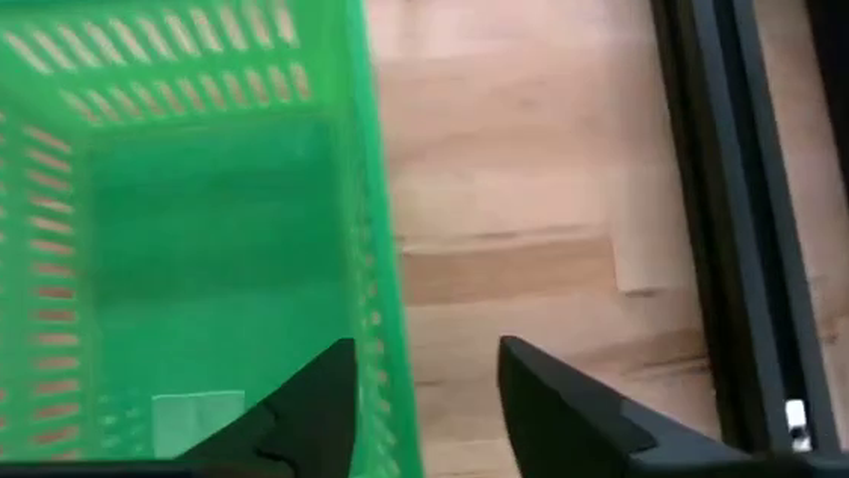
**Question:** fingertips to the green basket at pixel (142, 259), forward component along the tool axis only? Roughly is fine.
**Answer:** around 6 cm

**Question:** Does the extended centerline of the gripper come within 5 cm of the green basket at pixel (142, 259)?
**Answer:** no

